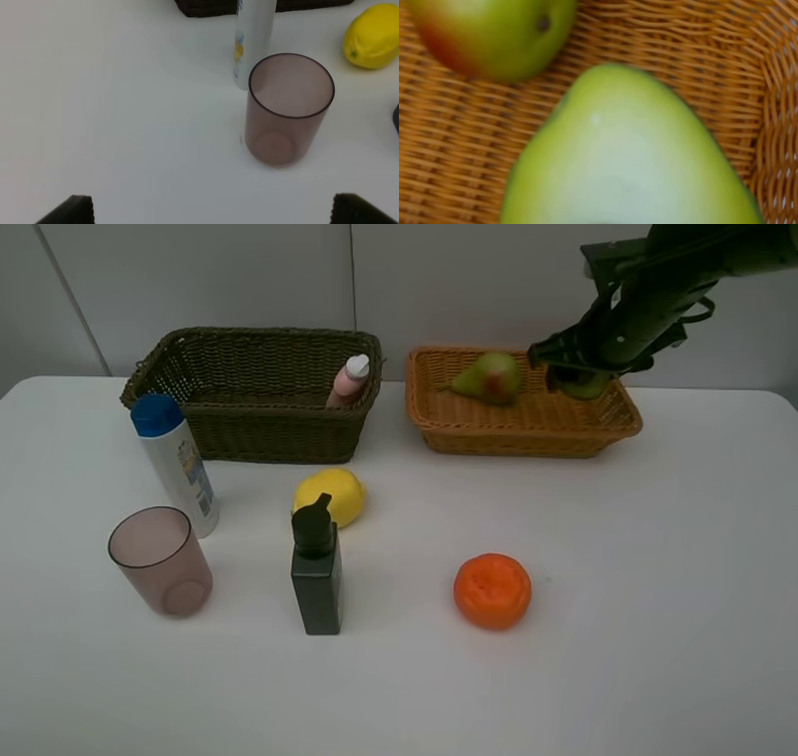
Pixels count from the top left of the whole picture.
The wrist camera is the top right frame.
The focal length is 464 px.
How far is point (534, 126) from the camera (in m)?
0.224
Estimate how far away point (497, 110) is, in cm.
22.4
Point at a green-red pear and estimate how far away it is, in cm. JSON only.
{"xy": [488, 7], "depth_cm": 16.3}
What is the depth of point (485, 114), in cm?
22.3
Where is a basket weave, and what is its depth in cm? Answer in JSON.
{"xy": [426, 159], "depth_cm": 21.7}
